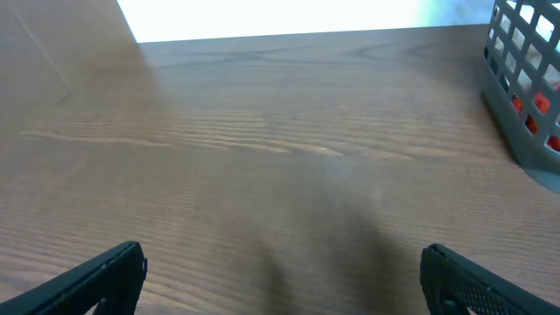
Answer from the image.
Operator: How much further along its pointing direction must the tool tip go to reach the level of the basket @ (523, 79)?
Robot: 19 centimetres
Operator: Shift the hand to face the basket @ (523, 79): how much over and up or down?
Robot: 22 centimetres to the right and 2 centimetres up
